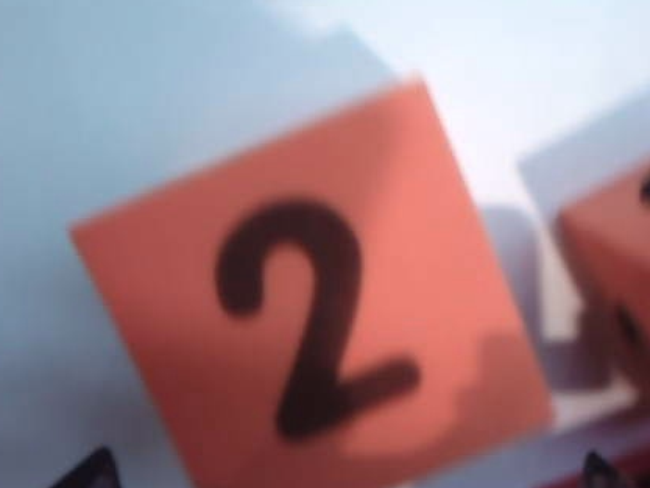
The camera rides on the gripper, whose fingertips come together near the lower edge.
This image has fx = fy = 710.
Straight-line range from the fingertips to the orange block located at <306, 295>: 25mm.
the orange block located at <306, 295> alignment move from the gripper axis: 6mm to the left; 21mm up.
